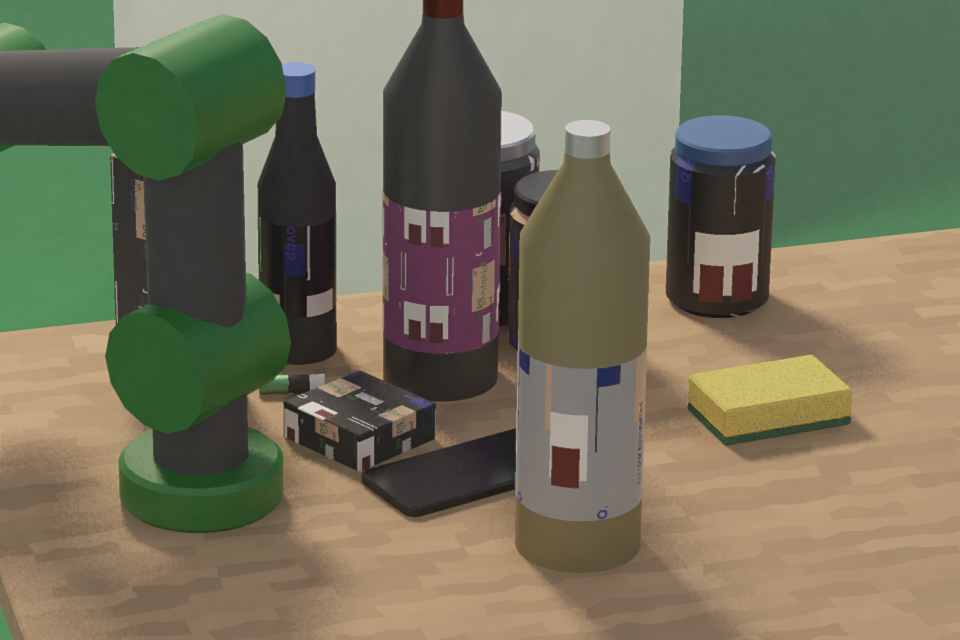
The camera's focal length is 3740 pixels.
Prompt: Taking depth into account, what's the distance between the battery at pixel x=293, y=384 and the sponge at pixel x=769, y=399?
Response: roughly 0.36 m

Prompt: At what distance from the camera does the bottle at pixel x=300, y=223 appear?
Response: I'd say 2.83 m.

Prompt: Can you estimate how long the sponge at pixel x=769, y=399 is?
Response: My estimate is 0.12 m.

